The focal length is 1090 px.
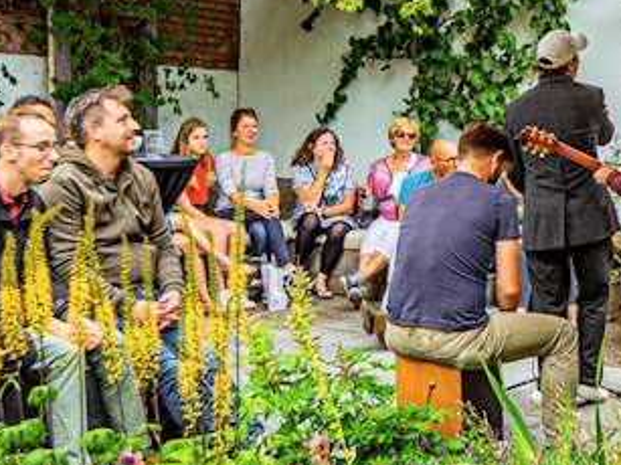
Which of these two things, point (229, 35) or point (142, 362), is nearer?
point (142, 362)

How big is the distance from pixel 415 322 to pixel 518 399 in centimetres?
165

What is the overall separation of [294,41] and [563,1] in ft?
9.79

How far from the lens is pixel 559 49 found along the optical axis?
17.6 feet

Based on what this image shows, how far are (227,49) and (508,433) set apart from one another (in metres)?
7.64

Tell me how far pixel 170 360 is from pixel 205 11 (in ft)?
23.8

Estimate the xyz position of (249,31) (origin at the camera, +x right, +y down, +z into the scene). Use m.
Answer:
(-0.59, -2.11, 11.72)

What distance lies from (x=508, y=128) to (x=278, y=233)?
358 cm

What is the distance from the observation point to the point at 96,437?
2498 millimetres

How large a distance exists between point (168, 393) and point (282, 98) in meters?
7.30

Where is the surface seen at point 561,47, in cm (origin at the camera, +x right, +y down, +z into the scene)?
(126, -94, 537)

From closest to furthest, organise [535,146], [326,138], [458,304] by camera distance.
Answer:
[458,304]
[535,146]
[326,138]

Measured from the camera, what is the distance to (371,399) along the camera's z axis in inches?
157

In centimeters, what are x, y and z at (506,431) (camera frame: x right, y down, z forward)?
(86, 88, 476)

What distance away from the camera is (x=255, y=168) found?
9015mm

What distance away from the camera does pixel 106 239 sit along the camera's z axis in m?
4.81

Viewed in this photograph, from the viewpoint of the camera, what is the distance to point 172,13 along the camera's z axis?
1090 cm

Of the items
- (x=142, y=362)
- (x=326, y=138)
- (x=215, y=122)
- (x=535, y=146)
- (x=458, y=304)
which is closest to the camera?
(x=142, y=362)

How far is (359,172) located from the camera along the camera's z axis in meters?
11.3

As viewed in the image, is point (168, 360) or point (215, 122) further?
point (215, 122)

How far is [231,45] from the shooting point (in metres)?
11.7

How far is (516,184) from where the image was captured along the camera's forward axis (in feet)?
20.2

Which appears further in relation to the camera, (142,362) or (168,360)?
(168,360)
